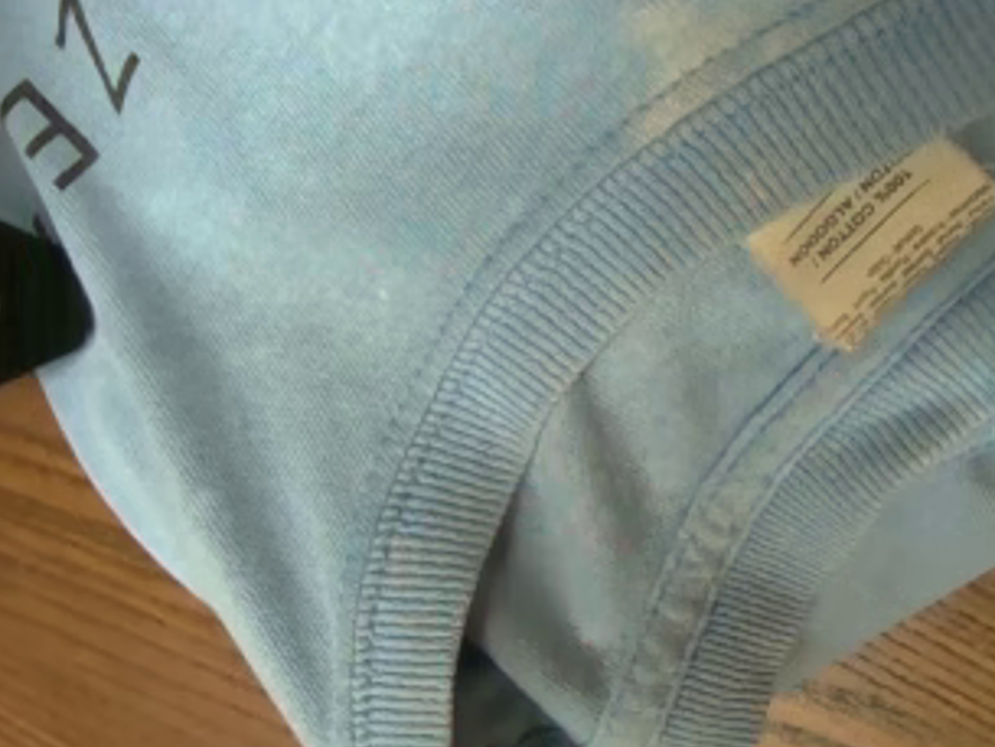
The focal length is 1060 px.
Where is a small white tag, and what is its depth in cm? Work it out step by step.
Position in the image: (859, 243)
Opposite edges: (795, 298), (954, 143)
Size in the image = sqrt((954 - 795)**2 + (298 - 143)**2) = 222 px
Actual size ~ 2.6 cm
Depth = focal length * actual size / size in the image = 1060 * 2.6 / 222 = 12.4 cm
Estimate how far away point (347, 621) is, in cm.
15.8
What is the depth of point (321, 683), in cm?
16.3
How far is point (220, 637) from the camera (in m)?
0.239
